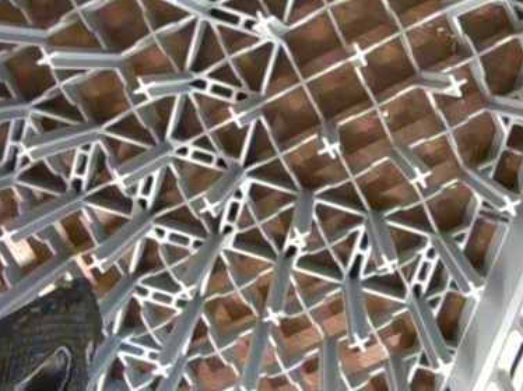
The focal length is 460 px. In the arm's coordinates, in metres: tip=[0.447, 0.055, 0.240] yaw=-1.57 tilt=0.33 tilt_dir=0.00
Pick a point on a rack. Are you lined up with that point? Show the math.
Rack: at (295, 138)
Where the gripper would land: (322, 147)
Gap right in the image ≈ -0.020 m
Gap up in the image ≈ 0.003 m
Image right, in the arm's axes = (cos(yaw), sin(yaw)) = (cos(-1.57), sin(-1.57)) = (0.001, -1.000)
Image up, in the arm's axes = (-sin(yaw), cos(yaw)) = (1.000, 0.001)
Move = gap right × image right + gap up × image up = -0.020 × (0.001, -1.000) + 0.003 × (1.000, 0.001) = (0.003, 0.020) m
New position = tip + move = (0.447, 0.055) + (0.003, 0.020) = (0.450, 0.075) m
Length of the move = √(0.003² + 0.020²) = 0.02022 m
Lined up (within 0.02 m)? 0.02022 ≥ 0.02, so no
